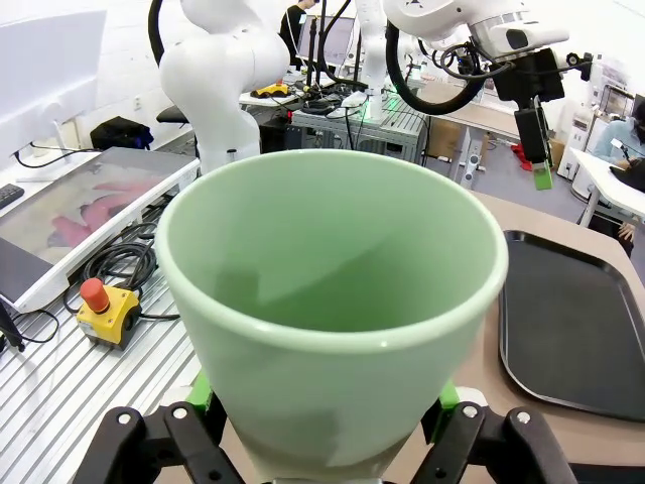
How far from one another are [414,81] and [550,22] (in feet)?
9.10

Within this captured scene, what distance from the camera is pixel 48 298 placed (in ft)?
1.64

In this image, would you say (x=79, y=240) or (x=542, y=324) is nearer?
(x=542, y=324)

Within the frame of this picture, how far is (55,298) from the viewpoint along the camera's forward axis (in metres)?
0.54

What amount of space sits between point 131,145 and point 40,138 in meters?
1.58

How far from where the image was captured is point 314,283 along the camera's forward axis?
134 millimetres

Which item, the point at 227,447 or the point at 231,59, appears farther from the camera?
the point at 231,59

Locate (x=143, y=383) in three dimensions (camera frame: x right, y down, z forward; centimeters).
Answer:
(-25.1, 18.6, 43.8)

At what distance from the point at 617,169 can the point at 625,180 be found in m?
0.06

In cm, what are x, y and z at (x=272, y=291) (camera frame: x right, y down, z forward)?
(-1.9, 1.5, 13.0)

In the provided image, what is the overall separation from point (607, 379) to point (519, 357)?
0.429ft

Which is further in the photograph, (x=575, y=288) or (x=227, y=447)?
(x=575, y=288)

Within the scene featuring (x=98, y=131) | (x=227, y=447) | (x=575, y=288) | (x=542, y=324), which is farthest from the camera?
(x=98, y=131)

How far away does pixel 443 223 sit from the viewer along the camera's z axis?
0.10 metres

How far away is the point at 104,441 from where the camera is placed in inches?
2.83

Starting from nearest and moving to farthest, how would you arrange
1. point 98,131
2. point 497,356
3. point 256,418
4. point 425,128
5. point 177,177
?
1. point 256,418
2. point 497,356
3. point 177,177
4. point 425,128
5. point 98,131

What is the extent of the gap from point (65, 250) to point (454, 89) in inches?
84.58

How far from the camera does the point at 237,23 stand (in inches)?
19.77

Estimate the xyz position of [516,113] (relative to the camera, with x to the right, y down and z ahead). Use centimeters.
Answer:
(22.0, -15.6, 35.2)

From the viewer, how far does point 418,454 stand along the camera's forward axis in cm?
26.2

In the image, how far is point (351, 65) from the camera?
217.8cm

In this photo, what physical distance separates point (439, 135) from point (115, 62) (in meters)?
2.80

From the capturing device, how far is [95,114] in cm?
219.2
